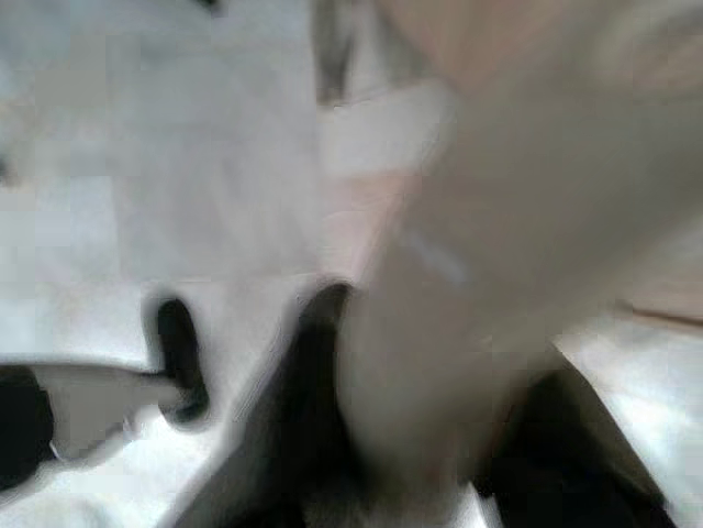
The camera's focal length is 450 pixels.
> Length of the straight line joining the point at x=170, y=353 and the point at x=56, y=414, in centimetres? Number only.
25.9
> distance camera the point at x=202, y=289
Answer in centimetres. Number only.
65.3
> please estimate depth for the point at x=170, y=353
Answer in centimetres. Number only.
61.7
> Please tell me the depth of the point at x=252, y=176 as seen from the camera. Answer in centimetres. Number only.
64.2
